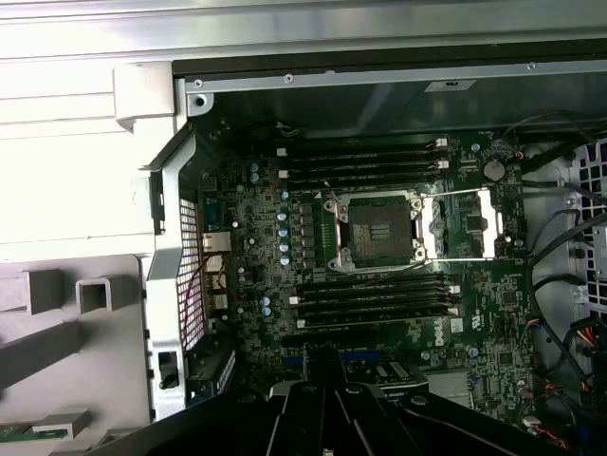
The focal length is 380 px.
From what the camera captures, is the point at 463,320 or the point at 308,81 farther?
the point at 463,320

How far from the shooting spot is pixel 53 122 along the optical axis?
0.369 metres

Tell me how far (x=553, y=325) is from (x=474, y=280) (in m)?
0.101

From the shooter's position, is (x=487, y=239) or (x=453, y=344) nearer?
(x=487, y=239)

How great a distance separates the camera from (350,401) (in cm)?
10.9

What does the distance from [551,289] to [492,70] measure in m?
0.262

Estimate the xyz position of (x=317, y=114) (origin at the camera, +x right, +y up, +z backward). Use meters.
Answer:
(0.012, 0.091, -0.283)

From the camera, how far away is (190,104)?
0.207 m

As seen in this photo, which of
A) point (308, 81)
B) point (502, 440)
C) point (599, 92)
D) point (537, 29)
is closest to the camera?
point (502, 440)

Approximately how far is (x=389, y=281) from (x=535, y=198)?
17.6cm

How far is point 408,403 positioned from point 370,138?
290 mm

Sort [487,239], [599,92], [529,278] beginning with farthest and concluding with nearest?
[529,278]
[487,239]
[599,92]

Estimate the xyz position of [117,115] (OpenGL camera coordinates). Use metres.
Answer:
(-0.102, 0.066, -0.207)

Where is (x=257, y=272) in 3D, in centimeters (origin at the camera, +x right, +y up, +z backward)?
(-4.1, -3.4, -34.8)

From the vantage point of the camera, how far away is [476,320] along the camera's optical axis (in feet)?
1.179

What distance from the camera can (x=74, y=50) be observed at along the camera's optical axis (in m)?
0.369

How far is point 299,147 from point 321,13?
143mm

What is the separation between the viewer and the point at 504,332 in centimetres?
35.3

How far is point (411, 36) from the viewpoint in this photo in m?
0.375

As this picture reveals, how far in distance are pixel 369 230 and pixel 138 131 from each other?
0.722ft

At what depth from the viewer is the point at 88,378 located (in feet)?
1.190

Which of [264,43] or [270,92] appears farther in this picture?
[264,43]

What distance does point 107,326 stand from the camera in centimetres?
36.4
